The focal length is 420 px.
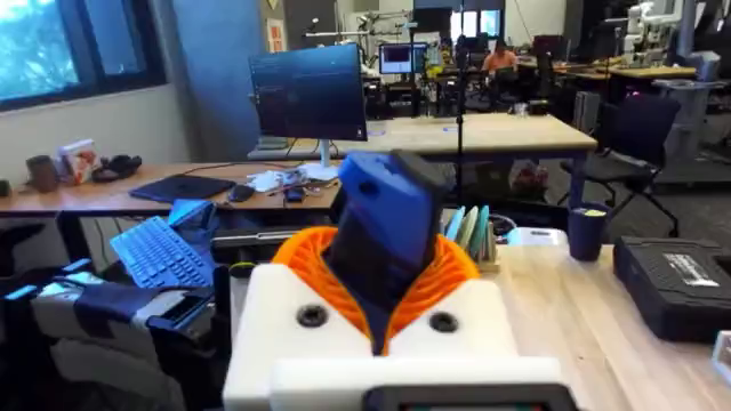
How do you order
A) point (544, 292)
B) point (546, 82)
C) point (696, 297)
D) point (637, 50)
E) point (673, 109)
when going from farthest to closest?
point (546, 82) → point (637, 50) → point (673, 109) → point (544, 292) → point (696, 297)

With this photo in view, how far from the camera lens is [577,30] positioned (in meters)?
5.27

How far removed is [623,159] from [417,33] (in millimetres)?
2800

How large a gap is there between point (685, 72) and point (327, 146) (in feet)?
10.16

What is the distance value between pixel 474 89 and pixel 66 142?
4.10 m

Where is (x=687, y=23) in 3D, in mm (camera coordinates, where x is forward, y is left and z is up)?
(3294, -2497, 1390)

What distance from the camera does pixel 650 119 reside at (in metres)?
2.53

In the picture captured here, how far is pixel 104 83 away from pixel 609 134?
3.25m

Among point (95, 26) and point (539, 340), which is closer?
point (539, 340)

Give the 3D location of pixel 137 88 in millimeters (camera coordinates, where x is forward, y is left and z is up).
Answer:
(2824, 1577, 750)

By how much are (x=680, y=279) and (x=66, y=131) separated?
2.68 m

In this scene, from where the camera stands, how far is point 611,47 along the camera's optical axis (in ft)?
14.86

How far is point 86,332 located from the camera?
1.448ft

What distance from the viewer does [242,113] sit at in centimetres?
325.9

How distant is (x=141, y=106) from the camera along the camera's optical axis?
2798 mm

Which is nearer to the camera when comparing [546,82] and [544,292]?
[544,292]

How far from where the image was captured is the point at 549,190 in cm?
285.1

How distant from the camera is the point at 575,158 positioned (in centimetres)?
204.6

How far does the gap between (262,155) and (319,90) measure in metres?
0.67

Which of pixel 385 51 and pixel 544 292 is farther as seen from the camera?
pixel 385 51

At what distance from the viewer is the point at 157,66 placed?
3014 mm

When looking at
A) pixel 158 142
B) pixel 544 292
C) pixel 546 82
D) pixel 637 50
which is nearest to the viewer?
pixel 544 292

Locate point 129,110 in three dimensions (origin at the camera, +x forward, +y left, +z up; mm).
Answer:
(2690, 1553, 574)
